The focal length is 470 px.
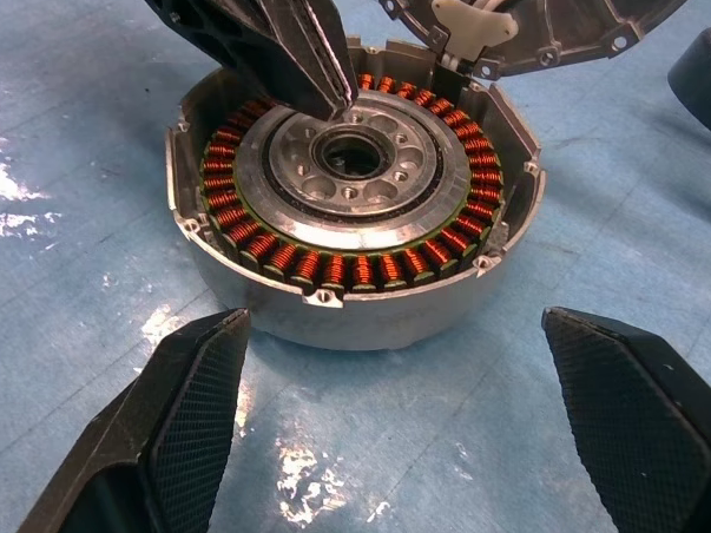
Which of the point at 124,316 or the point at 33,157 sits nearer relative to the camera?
the point at 124,316

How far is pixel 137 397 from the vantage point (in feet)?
0.21

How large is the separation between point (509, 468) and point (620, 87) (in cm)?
17.5

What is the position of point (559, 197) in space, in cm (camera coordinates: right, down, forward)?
(7.1, -2.4, 16.4)

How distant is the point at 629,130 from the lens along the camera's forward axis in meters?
0.19

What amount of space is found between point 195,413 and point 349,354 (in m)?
0.06

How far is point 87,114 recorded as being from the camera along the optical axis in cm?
16.9

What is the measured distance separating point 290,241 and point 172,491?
0.06 m

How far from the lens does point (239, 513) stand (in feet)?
0.34

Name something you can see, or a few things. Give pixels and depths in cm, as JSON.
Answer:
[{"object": "motor housing", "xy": [350, 252], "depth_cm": 11.2}]

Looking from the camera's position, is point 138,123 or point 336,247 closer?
point 336,247

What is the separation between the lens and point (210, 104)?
0.436 feet

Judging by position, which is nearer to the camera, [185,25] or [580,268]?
[185,25]

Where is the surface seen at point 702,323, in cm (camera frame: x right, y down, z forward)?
(10.3, 1.7, 14.0)

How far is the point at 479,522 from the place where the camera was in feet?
0.34

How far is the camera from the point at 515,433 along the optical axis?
0.378 feet

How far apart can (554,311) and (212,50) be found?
0.322 ft

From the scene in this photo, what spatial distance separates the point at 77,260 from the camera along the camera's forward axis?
136 mm
